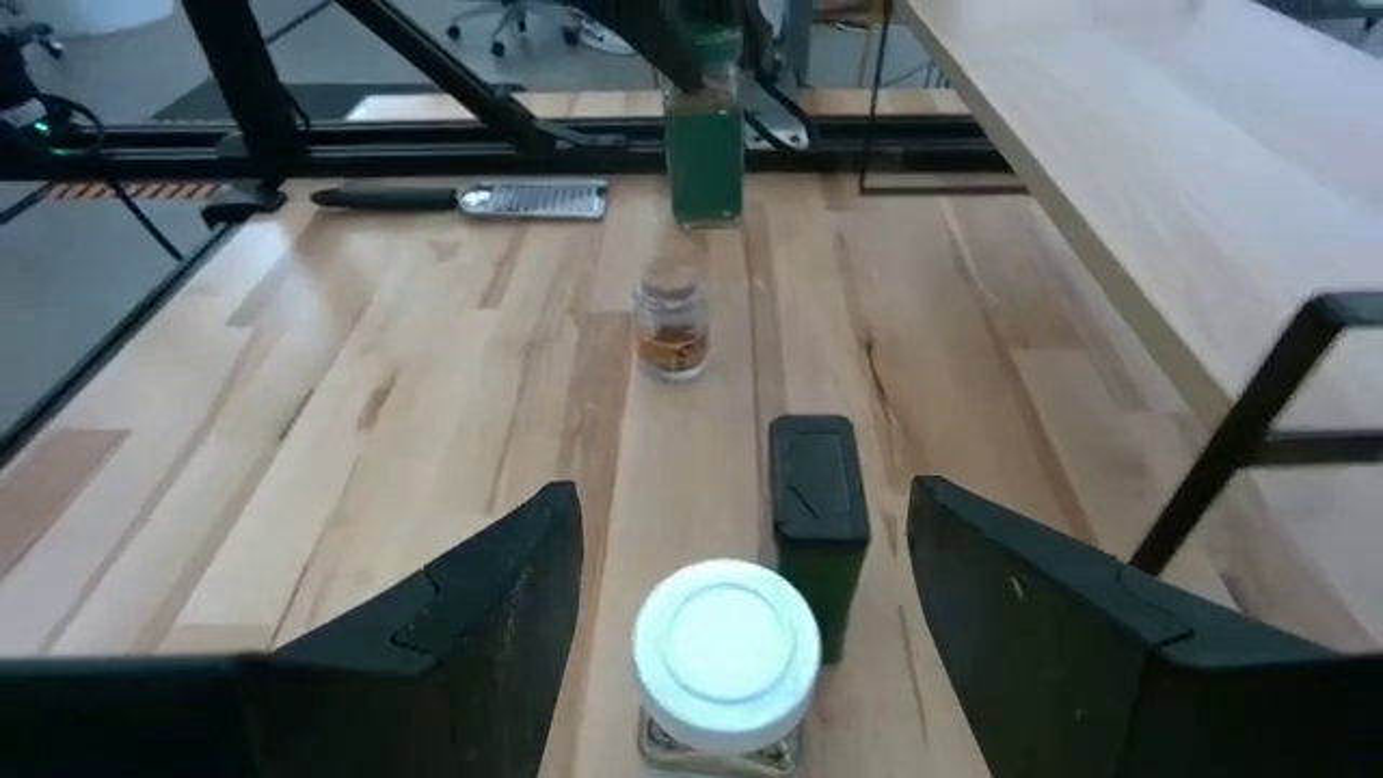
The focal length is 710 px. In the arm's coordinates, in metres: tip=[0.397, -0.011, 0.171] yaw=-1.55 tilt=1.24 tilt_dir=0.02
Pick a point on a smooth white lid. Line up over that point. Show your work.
Smooth white lid: pixel (727, 634)
Going straight down, the gripper lands at: (737, 719)
Error right in the image ≈ -0.002 m
Error up in the image ≈ 0.019 m
Image right, in the arm's axes = (cos(yaw), sin(yaw)) = (cos(-1.55), sin(-1.55)) = (0.021, -1.000)
Image up, in the arm's axes = (-sin(yaw), cos(yaw)) = (1.000, 0.021)
Move = error right · image right + error up · image up = -0.002 · (0.021, -1.000) + 0.019 · (1.000, 0.021) = (0.019, 0.002) m
New position = tip + move = (0.397, -0.011) + (0.019, 0.002) = (0.416, -0.009) m
Distance to move = √(0.019² + 0.002²) = 0.019 m
Lined up before the move (within 0.02 m)? 0.019 < 0.02, so yes
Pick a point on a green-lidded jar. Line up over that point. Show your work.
Green-lidded jar: pixel (707, 150)
Going straight down, the gripper lands at: (737, 719)
Error right in the image ≈ 0.000 m
Error up in the image ≈ 0.319 m
Image right, in the arm's axes = (cos(yaw), sin(yaw)) = (cos(-1.55), sin(-1.55)) = (0.021, -1.000)
Image up, in the arm's axes = (-sin(yaw), cos(yaw)) = (1.000, 0.021)
Move = error right · image right + error up · image up = 0.000 · (0.021, -1.000) + 0.319 · (1.000, 0.021) = (0.319, 0.007) m
New position = tip + move = (0.397, -0.011) + (0.319, 0.007) = (0.716, -0.004) m
Distance to move = √(0.319² + 0.007²) = 0.319 m
Lined up before the move (within 0.02 m)? 0.319 ≥ 0.02, so no
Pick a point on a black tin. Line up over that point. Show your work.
Black tin: pixel (817, 504)
Going straight down, the gripper lands at: (737, 719)
Error right in the image ≈ 0.031 m
Error up in the image ≈ 0.080 m
Image right, in the arm's axes = (cos(yaw), sin(yaw)) = (cos(-1.55), sin(-1.55)) = (0.021, -1.000)
Image up, in the arm's axes = (-sin(yaw), cos(yaw)) = (1.000, 0.021)
Move = error right · image right + error up · image up = 0.031 · (0.021, -1.000) + 0.080 · (1.000, 0.021) = (0.081, -0.029) m
New position = tip + move = (0.397, -0.011) + (0.081, -0.029) = (0.478, -0.040) m
Distance to move = √(0.081² + (-0.029)²) = 0.086 m
Lined up before the move (within 0.02 m)? 0.086 ≥ 0.02, so no
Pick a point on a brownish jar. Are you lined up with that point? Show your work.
Brownish jar: pixel (673, 327)
Going straight down, the gripper lands at: (737, 719)
Error right in the image ≈ -0.019 m
Error up in the image ≈ 0.236 m
Image right, in the arm's axes = (cos(yaw), sin(yaw)) = (cos(-1.55), sin(-1.55)) = (0.021, -1.000)
Image up, in the arm's axes = (-sin(yaw), cos(yaw)) = (1.000, 0.021)
Move = error right · image right + error up · image up = -0.019 · (0.021, -1.000) + 0.236 · (1.000, 0.021) = (0.236, 0.024) m
New position = tip + move = (0.397, -0.011) + (0.236, 0.024) = (0.633, 0.013) m
Distance to move = √(0.236² + 0.024²) = 0.237 m
Lined up (within 0.02 m)? 0.237 ≥ 0.02, so no
